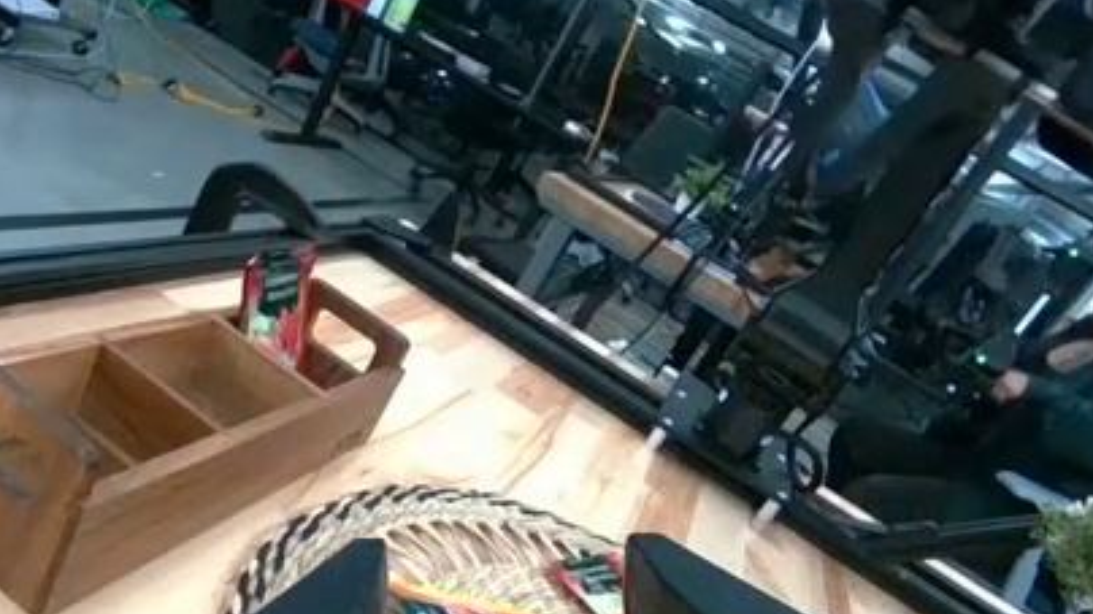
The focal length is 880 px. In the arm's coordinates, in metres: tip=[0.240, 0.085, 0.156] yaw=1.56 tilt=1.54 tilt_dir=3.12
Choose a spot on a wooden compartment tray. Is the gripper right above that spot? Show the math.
Wooden compartment tray: pixel (82, 450)
Where the gripper would land: below the image
Error right in the image ≈ -0.082 m
Error up in the image ≈ 0.144 m
Image right, in the arm's axes = (cos(yaw), sin(yaw)) = (cos(1.56), sin(1.56)) = (0.011, 1.000)
Image up, in the arm's axes = (-sin(yaw), cos(yaw)) = (-1.000, 0.011)
Move = error right × image right + error up × image up = -0.082 × (0.011, 1.000) + 0.144 × (-1.000, 0.011) = (-0.145, -0.080) m
Goal = tip + move = (0.240, 0.085) + (-0.145, -0.080) = (0.095, 0.005) m
Distance to move = √((-0.145)² + (-0.080)²) = 0.166 m
Lined up (within 0.02 m)? 0.166 ≥ 0.02, so no
